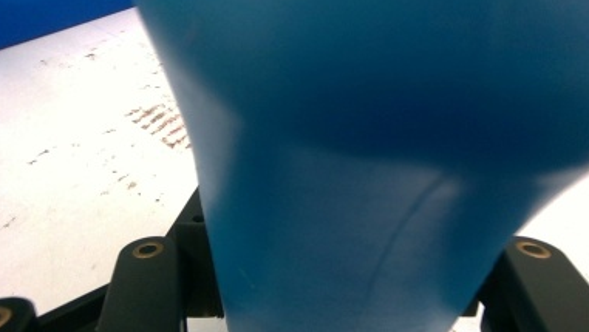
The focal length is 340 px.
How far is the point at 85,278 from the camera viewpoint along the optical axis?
167 mm

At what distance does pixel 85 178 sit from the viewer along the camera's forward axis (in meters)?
0.214

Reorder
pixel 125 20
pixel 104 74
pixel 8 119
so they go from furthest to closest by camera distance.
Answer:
1. pixel 125 20
2. pixel 104 74
3. pixel 8 119

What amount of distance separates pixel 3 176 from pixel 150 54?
178 mm

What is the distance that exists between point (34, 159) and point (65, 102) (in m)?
0.069

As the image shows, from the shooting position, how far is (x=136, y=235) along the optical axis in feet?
0.610

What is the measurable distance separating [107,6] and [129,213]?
1.045ft

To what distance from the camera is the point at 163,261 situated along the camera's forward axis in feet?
0.229

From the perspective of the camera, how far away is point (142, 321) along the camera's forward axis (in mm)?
53

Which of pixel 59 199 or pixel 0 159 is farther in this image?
pixel 0 159

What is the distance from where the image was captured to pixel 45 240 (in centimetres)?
18.1

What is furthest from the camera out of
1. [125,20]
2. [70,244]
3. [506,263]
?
[125,20]

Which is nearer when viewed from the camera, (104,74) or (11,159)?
(11,159)

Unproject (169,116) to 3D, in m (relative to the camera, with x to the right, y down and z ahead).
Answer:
(-0.099, -0.039, 0.265)

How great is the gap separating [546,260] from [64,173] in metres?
0.251

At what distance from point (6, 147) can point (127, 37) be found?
0.598ft

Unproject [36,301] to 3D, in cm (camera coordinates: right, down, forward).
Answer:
(-12.5, 6.6, 15.7)

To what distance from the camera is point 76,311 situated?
0.065 metres

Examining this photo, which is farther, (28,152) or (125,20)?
(125,20)

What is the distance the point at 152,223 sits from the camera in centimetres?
19.3

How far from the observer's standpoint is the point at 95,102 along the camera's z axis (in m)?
0.273

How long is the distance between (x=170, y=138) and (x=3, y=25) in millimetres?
237

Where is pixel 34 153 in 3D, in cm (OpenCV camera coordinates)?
(-18.1, -0.9, 22.8)
